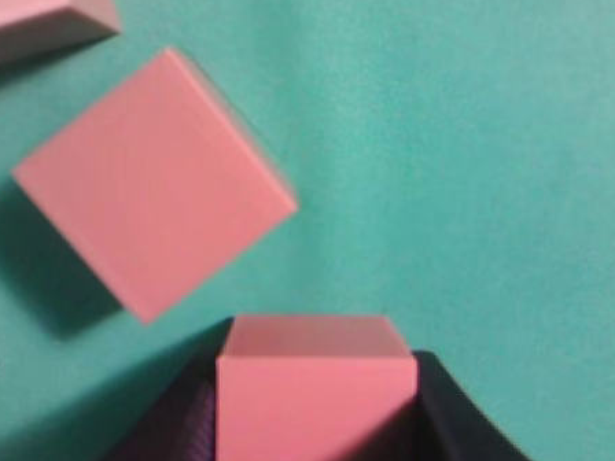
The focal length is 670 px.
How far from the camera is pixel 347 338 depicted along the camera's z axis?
0.114 metres

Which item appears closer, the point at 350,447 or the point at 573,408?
the point at 350,447

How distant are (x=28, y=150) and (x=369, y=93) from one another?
2.57 inches

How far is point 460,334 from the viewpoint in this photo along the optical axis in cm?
13.7

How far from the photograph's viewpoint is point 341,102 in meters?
0.128

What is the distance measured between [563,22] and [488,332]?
0.205ft

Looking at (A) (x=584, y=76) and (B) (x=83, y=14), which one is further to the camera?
(A) (x=584, y=76)

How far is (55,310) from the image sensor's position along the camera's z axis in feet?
0.433

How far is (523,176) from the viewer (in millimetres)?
132

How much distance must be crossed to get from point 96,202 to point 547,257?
0.087 m

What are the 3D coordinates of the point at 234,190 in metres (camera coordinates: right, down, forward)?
(-0.011, -0.006, 0.100)

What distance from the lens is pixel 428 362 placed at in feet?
0.364

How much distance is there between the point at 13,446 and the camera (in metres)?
0.136

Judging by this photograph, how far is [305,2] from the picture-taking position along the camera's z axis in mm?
125

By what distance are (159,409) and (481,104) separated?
3.17 inches

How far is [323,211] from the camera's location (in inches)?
5.17

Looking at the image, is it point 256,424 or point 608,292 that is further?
point 608,292

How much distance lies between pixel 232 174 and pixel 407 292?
0.168 ft

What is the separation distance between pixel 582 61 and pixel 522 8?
16 mm

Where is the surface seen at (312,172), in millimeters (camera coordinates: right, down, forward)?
(1, -11, 130)

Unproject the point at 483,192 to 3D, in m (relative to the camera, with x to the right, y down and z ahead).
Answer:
(0.035, -0.007, 0.132)
